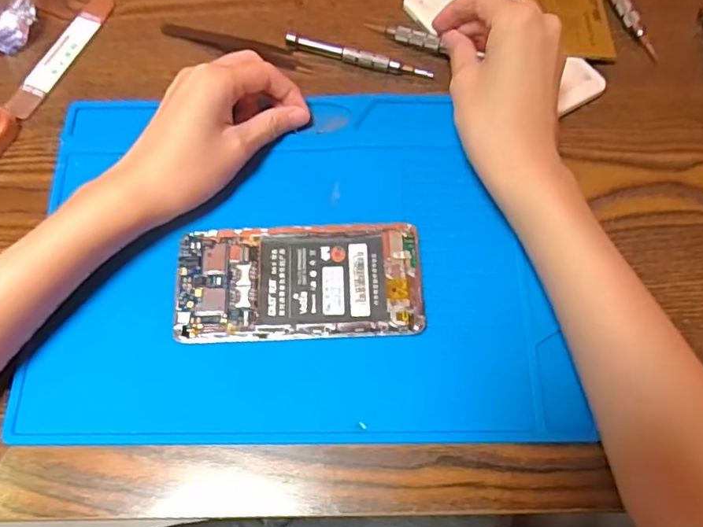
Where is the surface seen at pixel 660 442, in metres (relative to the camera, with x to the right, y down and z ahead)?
(0.142, 0.082, 0.246)

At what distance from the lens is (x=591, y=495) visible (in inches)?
10.74

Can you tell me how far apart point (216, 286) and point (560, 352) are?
19.8 cm

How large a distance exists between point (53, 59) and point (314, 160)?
21.1cm

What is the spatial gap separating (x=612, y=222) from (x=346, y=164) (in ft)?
0.551

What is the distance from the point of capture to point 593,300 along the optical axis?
0.891ft

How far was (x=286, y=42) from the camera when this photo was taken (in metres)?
0.398

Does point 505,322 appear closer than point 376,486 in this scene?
No

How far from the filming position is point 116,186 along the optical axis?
0.994 ft

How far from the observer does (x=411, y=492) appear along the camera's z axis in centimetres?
27.3

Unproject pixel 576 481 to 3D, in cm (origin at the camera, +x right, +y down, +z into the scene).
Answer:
(11.7, 11.3, 27.5)

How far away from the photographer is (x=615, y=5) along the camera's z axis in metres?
0.415

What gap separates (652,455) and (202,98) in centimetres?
29.4

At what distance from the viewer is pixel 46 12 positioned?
0.423 m

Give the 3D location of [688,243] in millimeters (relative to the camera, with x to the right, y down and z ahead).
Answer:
(202, -11, 336)

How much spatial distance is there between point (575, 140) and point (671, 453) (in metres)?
0.208

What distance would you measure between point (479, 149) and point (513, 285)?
0.080 meters

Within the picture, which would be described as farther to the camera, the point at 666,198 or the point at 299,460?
the point at 666,198

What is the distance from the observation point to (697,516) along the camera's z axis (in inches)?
9.04

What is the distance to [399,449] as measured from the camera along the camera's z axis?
283 mm

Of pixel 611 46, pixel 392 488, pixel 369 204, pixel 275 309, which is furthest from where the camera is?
pixel 611 46

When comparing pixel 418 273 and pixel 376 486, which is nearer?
pixel 376 486

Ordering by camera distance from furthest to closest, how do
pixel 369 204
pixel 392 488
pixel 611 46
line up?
pixel 611 46 → pixel 369 204 → pixel 392 488
